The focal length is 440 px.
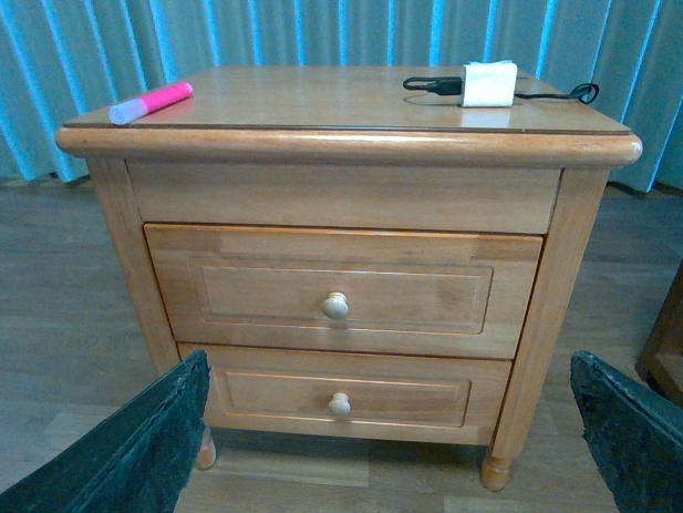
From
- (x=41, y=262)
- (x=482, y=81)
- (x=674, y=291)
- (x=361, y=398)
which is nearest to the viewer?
(x=482, y=81)

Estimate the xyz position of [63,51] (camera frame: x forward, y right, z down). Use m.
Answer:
(1.429, -0.898, -0.662)

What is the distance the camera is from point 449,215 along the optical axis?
0.388 m

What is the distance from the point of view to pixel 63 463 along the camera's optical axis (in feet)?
0.216

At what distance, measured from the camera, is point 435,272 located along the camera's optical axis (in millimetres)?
417

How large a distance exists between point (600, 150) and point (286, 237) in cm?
27.0

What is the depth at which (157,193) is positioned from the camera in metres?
0.402

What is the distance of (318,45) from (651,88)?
1070mm

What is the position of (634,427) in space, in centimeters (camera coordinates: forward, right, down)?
(7.7, 5.3, 3.1)

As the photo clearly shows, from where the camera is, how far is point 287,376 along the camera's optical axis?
1.672ft

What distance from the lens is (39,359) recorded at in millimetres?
844

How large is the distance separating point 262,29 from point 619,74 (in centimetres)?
114.0

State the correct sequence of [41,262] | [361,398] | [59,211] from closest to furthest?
[361,398], [41,262], [59,211]

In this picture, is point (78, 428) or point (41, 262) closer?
point (78, 428)

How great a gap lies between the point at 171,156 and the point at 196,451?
32.8 cm

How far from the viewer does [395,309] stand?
0.442m

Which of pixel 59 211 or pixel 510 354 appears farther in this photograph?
pixel 59 211

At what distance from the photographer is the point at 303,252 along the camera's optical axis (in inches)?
16.39

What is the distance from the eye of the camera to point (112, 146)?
37.3cm

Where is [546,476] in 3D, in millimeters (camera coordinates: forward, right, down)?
(615, 292, 315)

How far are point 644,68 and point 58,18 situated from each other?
6.058 ft

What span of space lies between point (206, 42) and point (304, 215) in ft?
4.126
